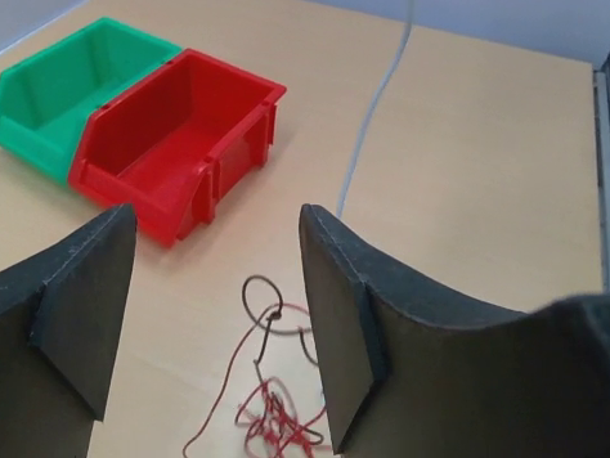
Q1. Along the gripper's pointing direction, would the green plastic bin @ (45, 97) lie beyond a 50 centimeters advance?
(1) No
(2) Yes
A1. 1

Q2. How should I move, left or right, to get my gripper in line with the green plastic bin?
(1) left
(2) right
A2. 1

